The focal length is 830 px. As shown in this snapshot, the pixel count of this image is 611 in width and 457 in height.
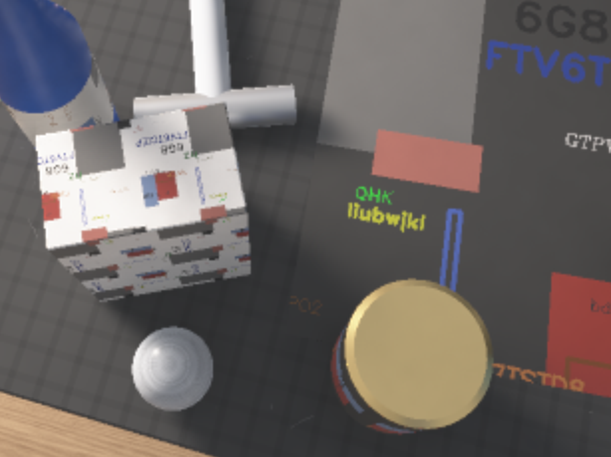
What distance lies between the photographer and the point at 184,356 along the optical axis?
488 mm

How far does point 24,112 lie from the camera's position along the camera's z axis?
45.0cm

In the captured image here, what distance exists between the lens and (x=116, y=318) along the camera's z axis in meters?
0.538

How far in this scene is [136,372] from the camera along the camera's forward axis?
0.494m

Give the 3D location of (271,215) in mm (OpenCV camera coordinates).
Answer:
(-24, -9, 562)

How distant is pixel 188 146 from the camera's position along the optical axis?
417 mm

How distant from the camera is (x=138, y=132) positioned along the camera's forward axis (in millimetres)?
417

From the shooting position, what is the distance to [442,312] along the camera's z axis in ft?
1.438

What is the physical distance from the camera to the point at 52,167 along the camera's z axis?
16.15 inches

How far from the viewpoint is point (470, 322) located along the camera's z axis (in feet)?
1.436
